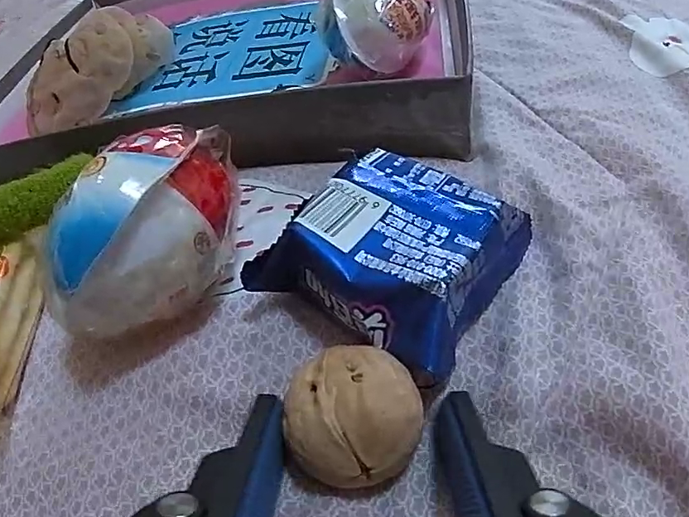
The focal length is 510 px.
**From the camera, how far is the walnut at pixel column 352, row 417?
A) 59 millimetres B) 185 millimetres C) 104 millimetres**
C

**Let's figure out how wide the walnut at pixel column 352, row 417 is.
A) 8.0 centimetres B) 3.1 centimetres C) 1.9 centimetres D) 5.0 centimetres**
B

